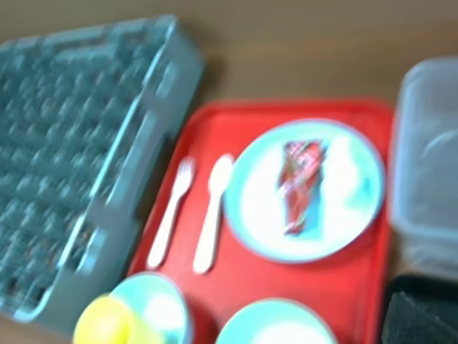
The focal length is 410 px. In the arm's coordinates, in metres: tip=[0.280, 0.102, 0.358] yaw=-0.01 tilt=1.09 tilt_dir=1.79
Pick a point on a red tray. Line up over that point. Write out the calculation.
Red tray: at (334, 284)
Spot straight below the gripper: below the picture
Offset right in the picture ≈ 0.008 m
Offset up in the picture ≈ 0.117 m
Picture right, in the arm's axes = (cos(yaw), sin(yaw)) = (cos(-0.01), sin(-0.01)) = (1.000, -0.010)
Picture up, in the arm's axes = (-sin(yaw), cos(yaw)) = (0.010, 1.000)
Move = offset right × picture right + offset up × picture up = 0.008 × (1.000, -0.010) + 0.117 × (0.010, 1.000) = (0.009, 0.117) m
Goal = tip + move = (0.280, 0.102) + (0.009, 0.117) = (0.289, 0.219) m
Length of the move = √(0.009² + 0.117²) = 0.117 m
Lined up before the move (within 0.02 m)? 0.117 ≥ 0.02, so no
